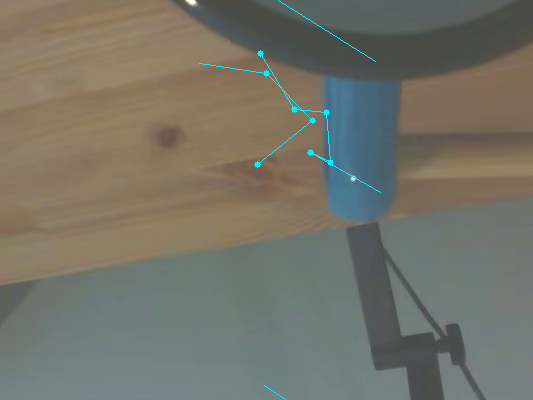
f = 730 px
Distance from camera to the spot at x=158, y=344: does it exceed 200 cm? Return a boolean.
false

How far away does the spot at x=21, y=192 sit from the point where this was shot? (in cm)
Estimated at 51.3 cm.

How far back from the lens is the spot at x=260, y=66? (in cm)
Estimated at 41.8 cm.

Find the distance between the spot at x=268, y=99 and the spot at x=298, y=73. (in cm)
roughly 2.7 cm

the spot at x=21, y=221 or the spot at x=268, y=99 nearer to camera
I'd say the spot at x=268, y=99.

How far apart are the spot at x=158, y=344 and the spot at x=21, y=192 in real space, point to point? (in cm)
I get 40.2 cm.

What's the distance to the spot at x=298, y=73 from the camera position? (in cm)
42.0 cm.

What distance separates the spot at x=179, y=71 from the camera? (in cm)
Close to 42.4 cm.

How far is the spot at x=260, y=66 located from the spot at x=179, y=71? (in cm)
Estimated: 4.7 cm.

